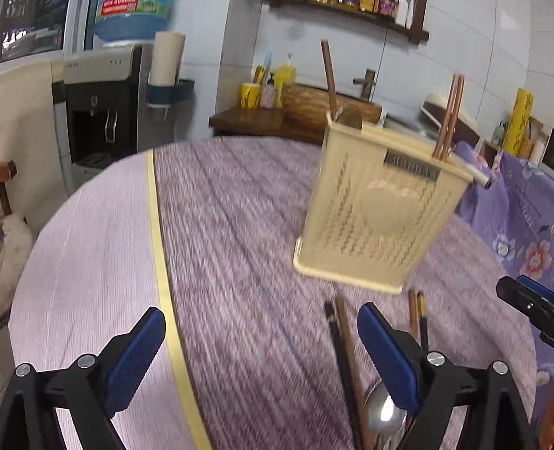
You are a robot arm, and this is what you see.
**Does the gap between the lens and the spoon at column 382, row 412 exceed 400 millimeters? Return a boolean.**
false

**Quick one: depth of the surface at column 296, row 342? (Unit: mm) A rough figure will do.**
approx. 197 millimeters

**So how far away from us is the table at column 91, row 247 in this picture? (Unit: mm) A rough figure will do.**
approx. 228 millimeters

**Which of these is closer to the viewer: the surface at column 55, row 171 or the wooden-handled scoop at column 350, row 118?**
the wooden-handled scoop at column 350, row 118

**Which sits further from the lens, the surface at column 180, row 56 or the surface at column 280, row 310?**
the surface at column 180, row 56

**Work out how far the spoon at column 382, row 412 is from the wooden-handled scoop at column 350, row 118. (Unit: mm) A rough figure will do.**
approx. 248 millimeters

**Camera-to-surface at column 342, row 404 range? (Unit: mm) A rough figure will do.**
approx. 155 millimeters

